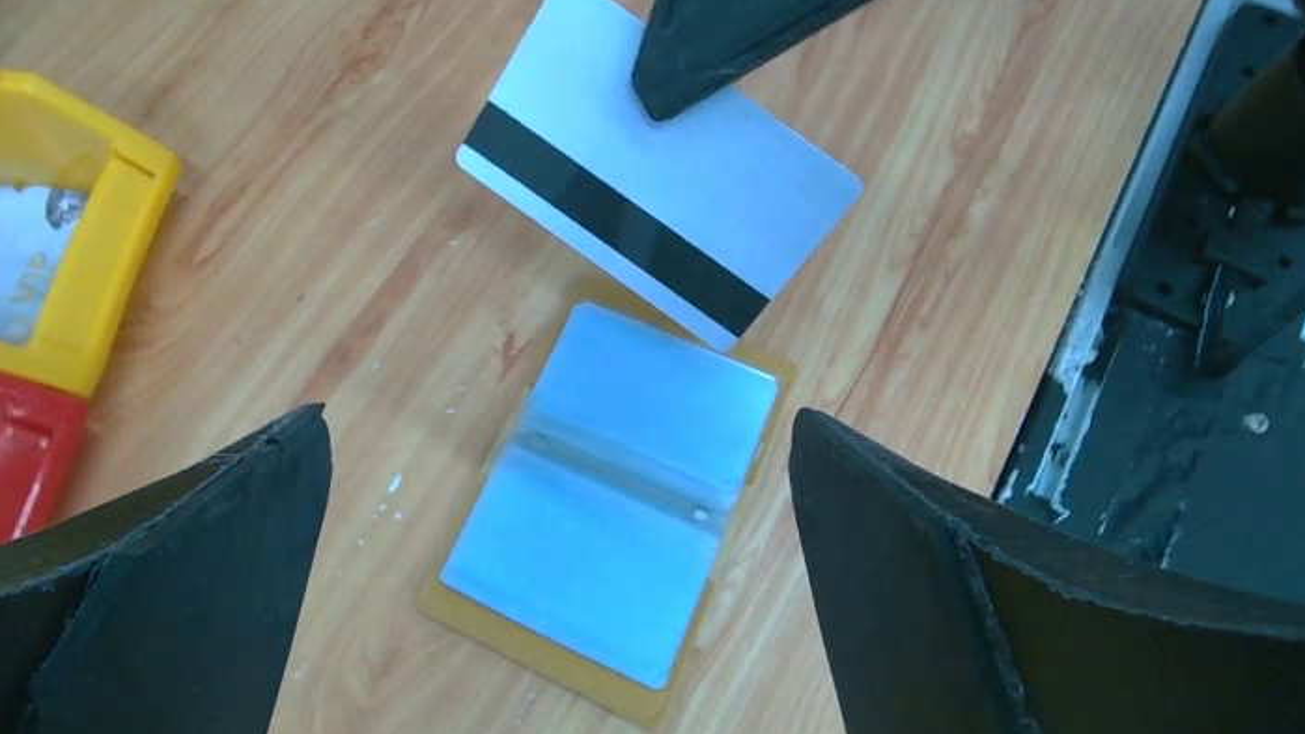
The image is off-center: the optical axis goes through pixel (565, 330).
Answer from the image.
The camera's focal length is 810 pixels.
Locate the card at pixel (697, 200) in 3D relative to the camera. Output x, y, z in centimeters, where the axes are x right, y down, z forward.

3.1, -3.1, 19.2

